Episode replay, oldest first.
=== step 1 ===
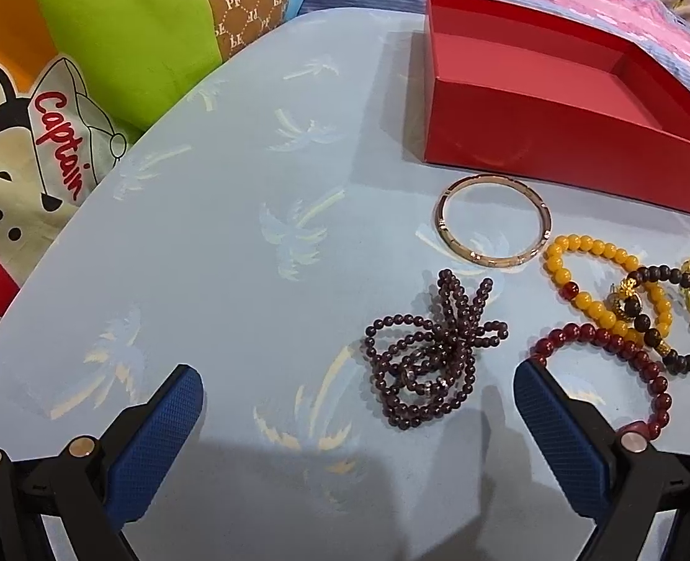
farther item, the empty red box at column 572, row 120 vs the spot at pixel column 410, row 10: the spot at pixel column 410, row 10
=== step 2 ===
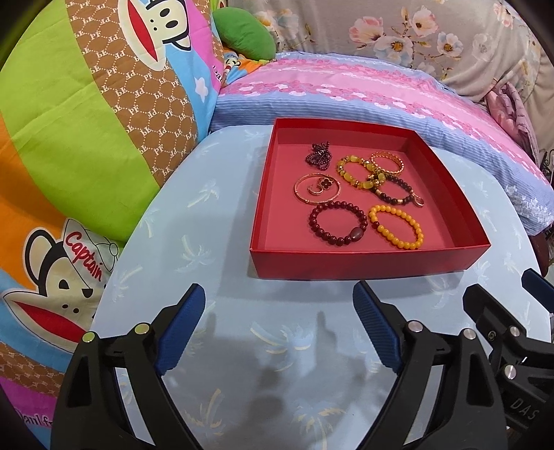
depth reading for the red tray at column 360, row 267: 16.2 centimeters
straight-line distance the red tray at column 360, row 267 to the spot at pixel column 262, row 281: 8.8 centimeters
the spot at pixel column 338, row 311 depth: 16.9 centimeters
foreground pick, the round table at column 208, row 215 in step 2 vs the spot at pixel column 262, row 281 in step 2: the spot at pixel column 262, row 281 in step 2
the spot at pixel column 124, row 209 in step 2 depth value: 23.4 centimeters
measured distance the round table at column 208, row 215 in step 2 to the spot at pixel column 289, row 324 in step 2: 15.6 centimeters
